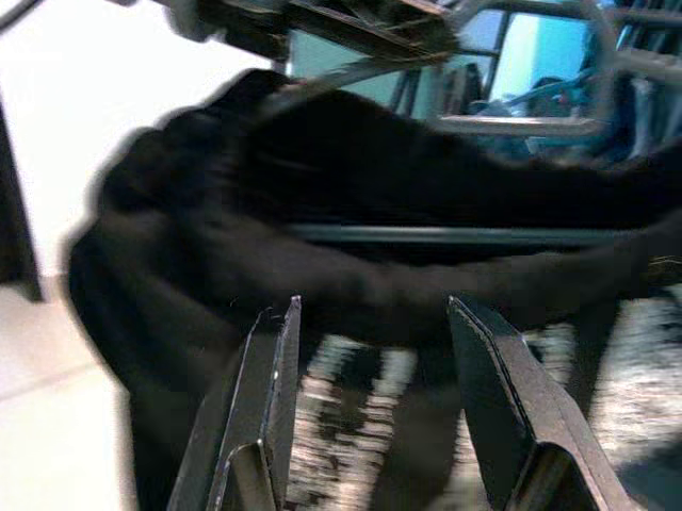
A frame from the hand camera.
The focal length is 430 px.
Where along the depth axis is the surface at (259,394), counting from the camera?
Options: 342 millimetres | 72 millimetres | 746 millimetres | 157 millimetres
72 millimetres
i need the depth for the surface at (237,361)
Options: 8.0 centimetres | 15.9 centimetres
8.0 centimetres
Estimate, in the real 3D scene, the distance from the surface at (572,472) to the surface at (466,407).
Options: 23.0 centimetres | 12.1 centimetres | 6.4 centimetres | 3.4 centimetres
3.4 centimetres
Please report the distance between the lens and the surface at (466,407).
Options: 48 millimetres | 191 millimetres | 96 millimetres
96 millimetres
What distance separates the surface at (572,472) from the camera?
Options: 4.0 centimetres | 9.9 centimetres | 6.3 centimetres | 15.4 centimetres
6.3 centimetres
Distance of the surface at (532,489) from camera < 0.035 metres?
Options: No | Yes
No
